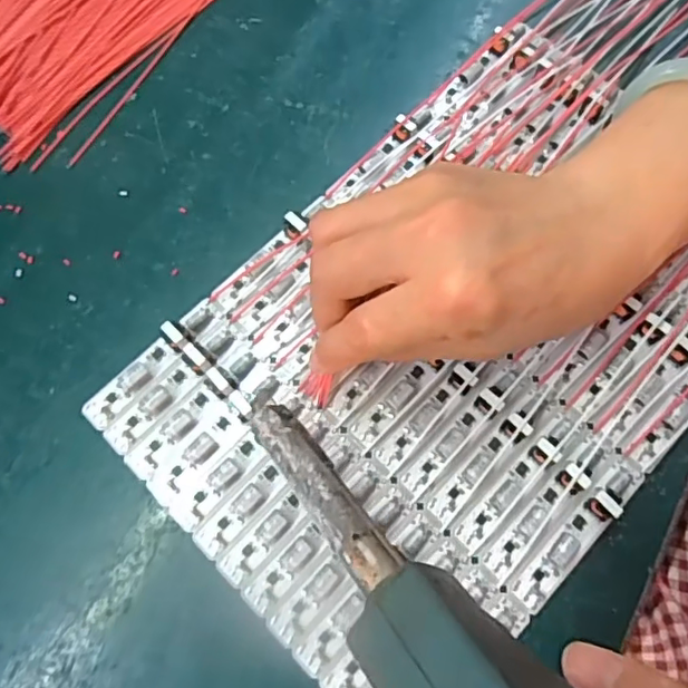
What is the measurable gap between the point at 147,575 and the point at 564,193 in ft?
0.73

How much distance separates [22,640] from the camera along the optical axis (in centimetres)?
26.3

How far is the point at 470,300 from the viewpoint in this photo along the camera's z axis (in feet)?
0.66

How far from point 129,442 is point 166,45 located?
8.41 inches

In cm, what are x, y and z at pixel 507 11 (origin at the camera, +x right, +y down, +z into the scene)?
(9.2, -18.7, 34.6)

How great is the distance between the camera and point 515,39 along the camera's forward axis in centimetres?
32.0

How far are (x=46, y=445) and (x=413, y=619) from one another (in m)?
0.20

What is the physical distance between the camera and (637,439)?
274mm

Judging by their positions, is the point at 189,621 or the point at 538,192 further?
the point at 189,621

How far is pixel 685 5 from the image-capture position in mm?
335

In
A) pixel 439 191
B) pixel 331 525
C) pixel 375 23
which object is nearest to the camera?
pixel 331 525

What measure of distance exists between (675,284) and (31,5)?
352 millimetres

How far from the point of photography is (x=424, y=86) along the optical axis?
0.34 metres

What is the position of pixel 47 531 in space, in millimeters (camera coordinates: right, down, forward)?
(-123, 77, 274)

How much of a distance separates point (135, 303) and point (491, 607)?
202 mm

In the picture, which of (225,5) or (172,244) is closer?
(172,244)

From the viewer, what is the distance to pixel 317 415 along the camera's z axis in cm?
28.3

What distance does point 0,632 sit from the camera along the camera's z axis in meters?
0.27

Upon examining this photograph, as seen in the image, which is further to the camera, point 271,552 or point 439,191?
point 271,552

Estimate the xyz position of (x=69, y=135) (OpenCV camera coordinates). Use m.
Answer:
(-0.141, -0.108, 0.326)

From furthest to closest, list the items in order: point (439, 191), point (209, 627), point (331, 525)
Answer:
1. point (209, 627)
2. point (439, 191)
3. point (331, 525)

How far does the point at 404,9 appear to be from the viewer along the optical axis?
34.7 centimetres

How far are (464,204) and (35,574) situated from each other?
225mm
